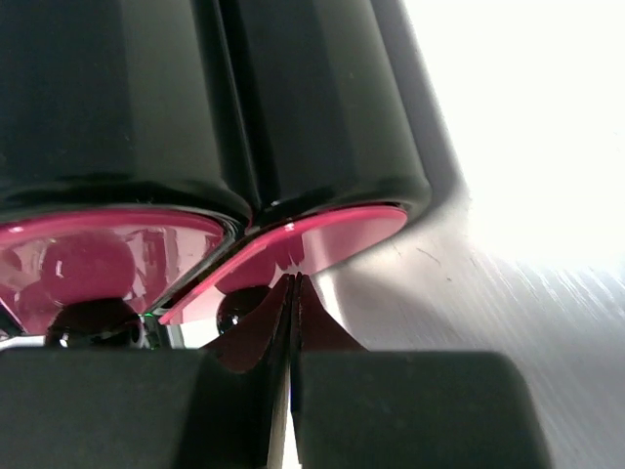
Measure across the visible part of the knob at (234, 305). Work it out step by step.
Real size ~ 2.5 cm
Opposite edges: (216, 321), (260, 285)
Apparent size = sqrt((260 - 216)**2 + (321 - 285)**2) = 57 px
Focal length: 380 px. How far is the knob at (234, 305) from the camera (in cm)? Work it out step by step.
Distance = focal length * real size / apparent size = 380 * 2.5 / 57 = 16.7 cm
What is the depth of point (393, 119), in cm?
9.9
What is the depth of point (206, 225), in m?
0.078
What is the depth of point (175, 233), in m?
0.078
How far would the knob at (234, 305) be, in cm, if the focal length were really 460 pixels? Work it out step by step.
Distance = focal length * real size / apparent size = 460 * 2.5 / 57 = 20.2 cm
